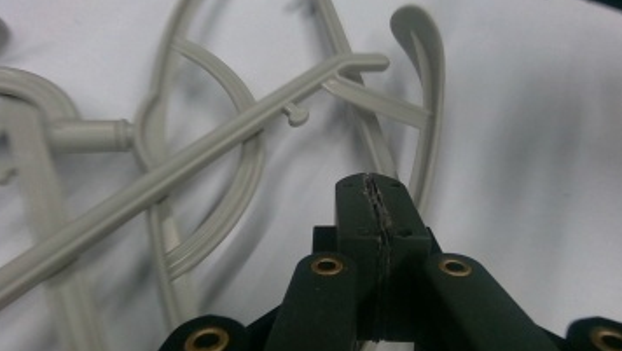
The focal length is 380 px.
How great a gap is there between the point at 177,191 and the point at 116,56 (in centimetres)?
9.5

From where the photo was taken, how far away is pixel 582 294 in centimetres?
16.2

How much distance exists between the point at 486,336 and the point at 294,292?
31 millimetres

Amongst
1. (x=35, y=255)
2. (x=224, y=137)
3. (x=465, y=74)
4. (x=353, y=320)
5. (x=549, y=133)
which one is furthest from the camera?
(x=465, y=74)

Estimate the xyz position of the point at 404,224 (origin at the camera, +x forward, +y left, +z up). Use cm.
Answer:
(8.4, -2.1, -1.1)

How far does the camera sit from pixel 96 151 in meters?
0.155

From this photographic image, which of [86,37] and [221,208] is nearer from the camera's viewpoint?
[221,208]

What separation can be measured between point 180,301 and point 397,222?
82 mm

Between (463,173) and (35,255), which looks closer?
(35,255)

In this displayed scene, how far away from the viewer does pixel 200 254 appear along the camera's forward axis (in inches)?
5.38

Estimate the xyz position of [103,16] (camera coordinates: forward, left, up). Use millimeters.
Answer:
(231, 121, 94)

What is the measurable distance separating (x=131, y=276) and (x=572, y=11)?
349 millimetres

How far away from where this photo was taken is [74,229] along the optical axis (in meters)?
0.131

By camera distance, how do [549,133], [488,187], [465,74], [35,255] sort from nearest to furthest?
[35,255] → [488,187] → [549,133] → [465,74]

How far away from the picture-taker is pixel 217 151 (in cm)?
15.6

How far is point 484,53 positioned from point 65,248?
25.3 cm

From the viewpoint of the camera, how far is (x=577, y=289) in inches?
6.41

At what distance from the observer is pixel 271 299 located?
0.491 ft

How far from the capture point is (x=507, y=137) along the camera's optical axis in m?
0.209

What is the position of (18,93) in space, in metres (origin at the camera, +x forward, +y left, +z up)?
(0.158, 0.116, 0.033)

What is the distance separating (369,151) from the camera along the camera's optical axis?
183mm

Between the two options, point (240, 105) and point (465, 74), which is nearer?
point (240, 105)

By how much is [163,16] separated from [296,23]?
0.080 m
